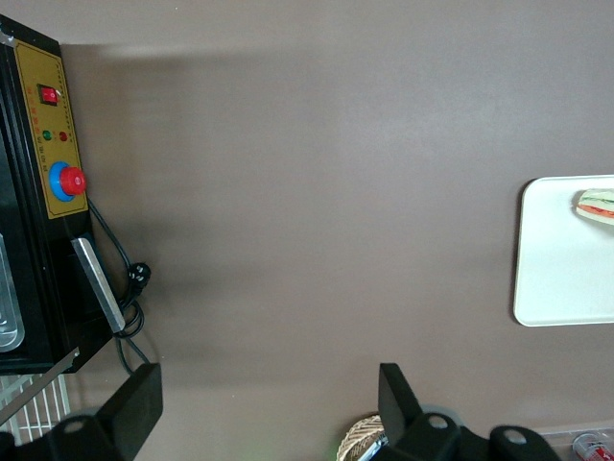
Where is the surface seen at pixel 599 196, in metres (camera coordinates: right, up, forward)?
(0.444, 0.060, 0.568)

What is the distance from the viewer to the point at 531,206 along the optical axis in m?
0.588

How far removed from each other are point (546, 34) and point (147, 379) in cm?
67.0

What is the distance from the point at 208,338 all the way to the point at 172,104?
1.246ft

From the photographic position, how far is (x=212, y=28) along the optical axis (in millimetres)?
531

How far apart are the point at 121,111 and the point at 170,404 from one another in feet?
1.675

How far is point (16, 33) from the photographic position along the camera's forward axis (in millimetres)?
426

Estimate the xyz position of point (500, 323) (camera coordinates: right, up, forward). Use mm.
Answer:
(328, -151, 638)

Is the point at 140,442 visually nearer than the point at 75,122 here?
Yes

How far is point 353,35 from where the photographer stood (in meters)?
0.534

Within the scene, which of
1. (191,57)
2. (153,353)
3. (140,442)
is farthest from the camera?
(153,353)

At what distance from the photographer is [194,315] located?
62.2 cm

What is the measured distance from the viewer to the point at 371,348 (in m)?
0.641

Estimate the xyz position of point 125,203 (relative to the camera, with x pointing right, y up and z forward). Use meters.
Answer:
(-0.287, 0.050, 0.576)

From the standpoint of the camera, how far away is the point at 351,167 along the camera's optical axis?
574 millimetres

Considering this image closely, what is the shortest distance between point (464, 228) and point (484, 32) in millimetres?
290

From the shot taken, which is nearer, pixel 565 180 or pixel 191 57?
pixel 191 57

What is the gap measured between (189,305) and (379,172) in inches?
14.87

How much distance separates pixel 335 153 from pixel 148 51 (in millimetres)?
309

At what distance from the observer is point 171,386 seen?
0.669 meters

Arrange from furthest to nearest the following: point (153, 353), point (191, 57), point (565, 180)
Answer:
point (153, 353), point (565, 180), point (191, 57)

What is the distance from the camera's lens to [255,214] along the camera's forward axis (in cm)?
58.7
